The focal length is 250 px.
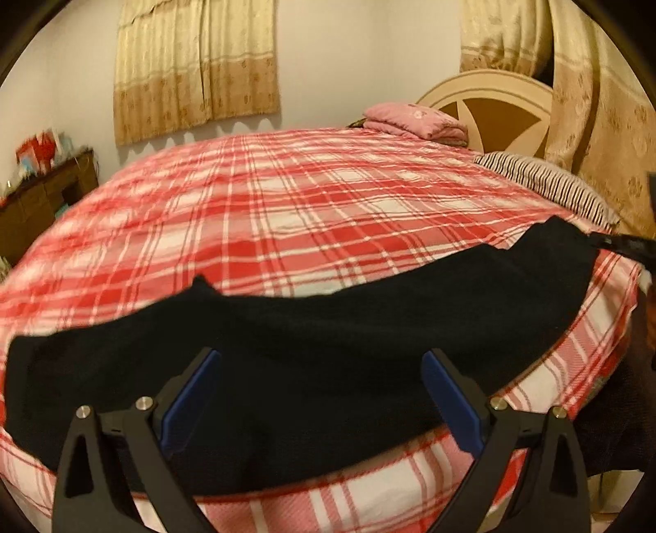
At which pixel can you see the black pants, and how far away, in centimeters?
(320, 349), 17.3 centimeters

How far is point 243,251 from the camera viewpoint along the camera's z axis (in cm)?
27.9

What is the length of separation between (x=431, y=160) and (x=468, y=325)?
705 mm

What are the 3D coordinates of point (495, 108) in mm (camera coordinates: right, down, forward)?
(945, -913, 846)

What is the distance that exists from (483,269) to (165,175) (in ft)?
2.627

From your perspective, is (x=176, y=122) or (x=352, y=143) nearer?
(x=352, y=143)

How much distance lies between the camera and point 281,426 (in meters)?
0.137

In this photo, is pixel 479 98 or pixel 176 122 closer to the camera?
pixel 479 98

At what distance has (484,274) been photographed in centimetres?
23.6

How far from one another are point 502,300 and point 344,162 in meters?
0.525

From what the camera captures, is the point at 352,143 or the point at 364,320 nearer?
the point at 364,320

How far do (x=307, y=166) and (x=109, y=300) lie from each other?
51.0 cm

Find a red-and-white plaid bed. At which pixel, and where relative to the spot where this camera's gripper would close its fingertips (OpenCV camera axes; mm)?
[312,213], offset (-9, -130, 227)

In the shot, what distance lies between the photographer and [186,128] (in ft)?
5.510

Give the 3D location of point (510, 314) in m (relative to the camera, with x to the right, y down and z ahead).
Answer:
(0.189, 0.035, 0.193)

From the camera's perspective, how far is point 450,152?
2.811 feet

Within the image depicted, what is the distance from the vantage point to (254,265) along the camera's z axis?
25.9 cm

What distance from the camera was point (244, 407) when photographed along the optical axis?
0.471 feet

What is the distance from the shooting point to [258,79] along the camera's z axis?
1.572 meters
